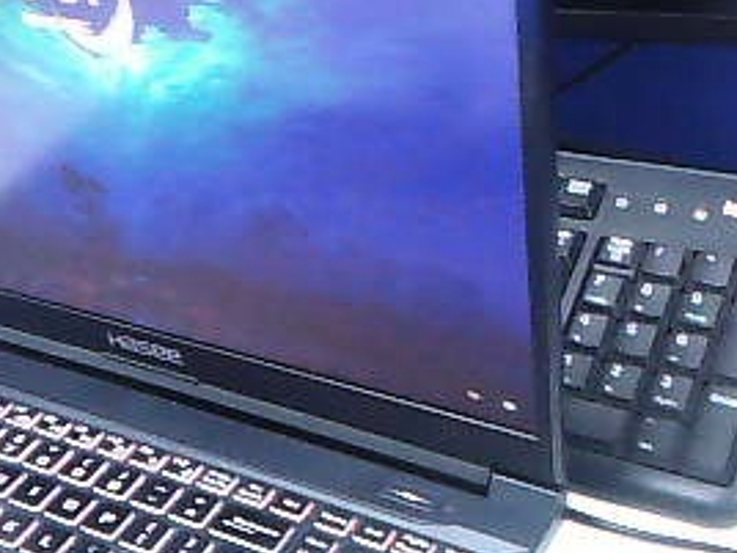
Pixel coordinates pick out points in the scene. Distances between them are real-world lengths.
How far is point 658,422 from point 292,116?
0.601 feet

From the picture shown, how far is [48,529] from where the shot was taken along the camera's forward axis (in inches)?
18.08

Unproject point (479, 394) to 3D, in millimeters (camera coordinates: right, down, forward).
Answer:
(39, 41, 438)

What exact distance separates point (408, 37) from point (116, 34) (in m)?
0.113

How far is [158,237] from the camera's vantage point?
1.547ft

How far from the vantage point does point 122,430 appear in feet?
1.658

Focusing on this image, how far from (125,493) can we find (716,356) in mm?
231

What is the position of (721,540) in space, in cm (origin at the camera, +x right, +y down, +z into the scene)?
(12.6, 9.4, 45.7)

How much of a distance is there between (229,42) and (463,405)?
0.151 metres

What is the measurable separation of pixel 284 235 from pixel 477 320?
0.075 meters

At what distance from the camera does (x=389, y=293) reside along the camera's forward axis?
0.431 m

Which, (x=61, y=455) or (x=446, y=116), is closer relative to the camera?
(x=446, y=116)

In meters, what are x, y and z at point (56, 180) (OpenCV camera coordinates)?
(-0.122, -0.038, 0.481)

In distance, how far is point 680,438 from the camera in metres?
0.468

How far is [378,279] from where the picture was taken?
1.409ft

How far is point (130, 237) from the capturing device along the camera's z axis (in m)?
0.478

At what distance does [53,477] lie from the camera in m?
0.484

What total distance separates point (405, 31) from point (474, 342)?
0.370ft

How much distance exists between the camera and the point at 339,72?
1.269 ft
